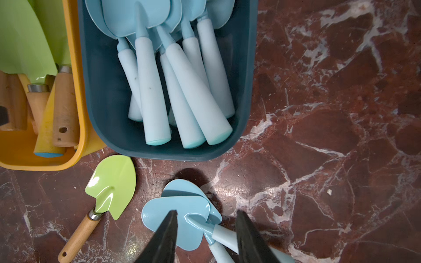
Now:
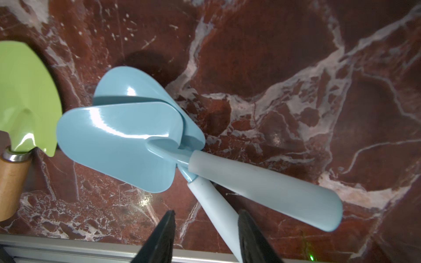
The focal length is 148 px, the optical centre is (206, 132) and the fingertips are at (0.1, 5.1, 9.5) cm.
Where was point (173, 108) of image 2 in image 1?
[204, 198]
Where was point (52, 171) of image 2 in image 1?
[111, 227]
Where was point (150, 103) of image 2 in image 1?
[193, 196]
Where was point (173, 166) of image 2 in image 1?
[201, 233]
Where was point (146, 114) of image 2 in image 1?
[190, 202]
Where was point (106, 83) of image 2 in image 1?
[172, 185]
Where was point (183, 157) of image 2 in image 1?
[209, 229]
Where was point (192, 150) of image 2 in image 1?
[214, 224]
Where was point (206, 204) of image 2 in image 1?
[220, 260]
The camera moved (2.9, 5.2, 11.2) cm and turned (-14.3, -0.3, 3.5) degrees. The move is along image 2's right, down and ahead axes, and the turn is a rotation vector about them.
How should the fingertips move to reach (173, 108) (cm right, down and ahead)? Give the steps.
Same point in image 1: (204, 198)
Lens distortion: small, but non-square pixels can throw off triangulation
Depth by eye ≈ 10.7 cm
Right of the camera = (x − centre x) × depth / focal length = (173 − 206) × 10.7 / 148 = -2.4 cm
Down from the camera = (y − centre y) × depth / focal length = (108 − 132) × 10.7 / 148 = -1.7 cm
From the fingertips = (right, down, depth) − fingertips = (-2.4, -1.7, 10.7) − (0.1, 5.1, 9.5) = (-2.5, -6.8, 1.2) cm
Would closing now pinch that exact spot? no
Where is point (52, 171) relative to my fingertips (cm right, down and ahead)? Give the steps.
Same point in image 1: (111, 227)
Lens distortion: small
Without the rotation = (111, 227) rotated by (14.3, 0.3, -3.5) degrees = (127, 186)
Parallax in x = 127 − 52 = 75 px
Pixels from centre = 127 − 206 = -79 px
Depth = (focal length × move right − pixels from centre × move ahead) / parallax = (148 × 2.9 − (-79) × 11.2) / 75 = (429.2 − (-884.8)) / 75 = 1314 / 75 = 17.5 cm
Right of the camera ≈ -18.3 cm
Down from the camera ≈ 4.4 cm
From the fingertips = (right, down, depth) − fingertips = (-18.3, 4.4, 17.5) − (0.1, 5.1, 9.5) = (-18.4, -0.7, 8.0) cm
Would closing now pinch that exact spot? no
